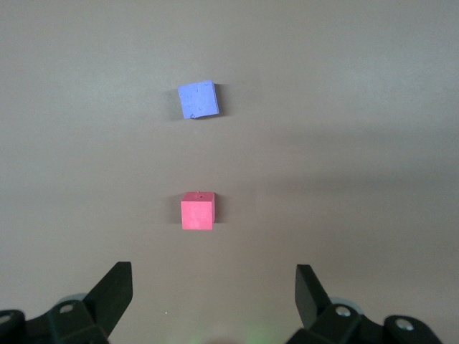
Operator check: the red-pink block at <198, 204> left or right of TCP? Left.
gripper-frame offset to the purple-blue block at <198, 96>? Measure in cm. It's 4.9 centimeters left, 17.2 centimeters up and 34.2 centimeters forward.
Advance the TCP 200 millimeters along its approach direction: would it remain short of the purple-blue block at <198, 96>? Yes.
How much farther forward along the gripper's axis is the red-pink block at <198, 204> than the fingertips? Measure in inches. The red-pink block at <198, 204>: 14.7 inches.
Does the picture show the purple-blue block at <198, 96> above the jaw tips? Yes.
